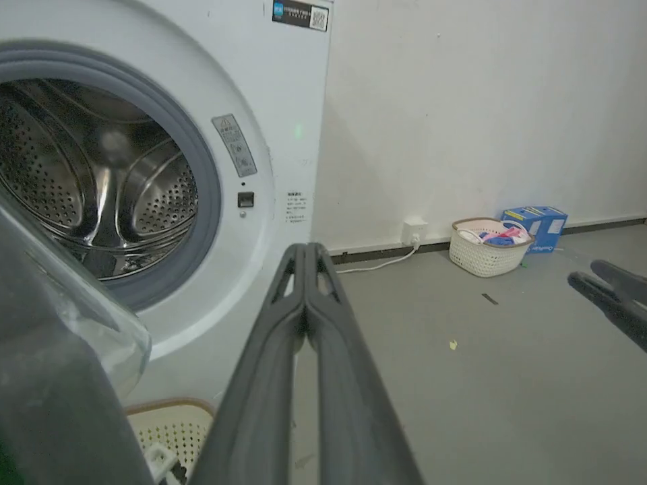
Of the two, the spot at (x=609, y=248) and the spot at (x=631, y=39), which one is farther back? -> the spot at (x=609, y=248)
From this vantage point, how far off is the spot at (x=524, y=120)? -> around 128 cm
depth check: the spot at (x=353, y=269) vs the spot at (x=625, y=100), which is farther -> the spot at (x=625, y=100)
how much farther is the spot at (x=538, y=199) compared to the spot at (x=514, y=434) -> around 81 cm
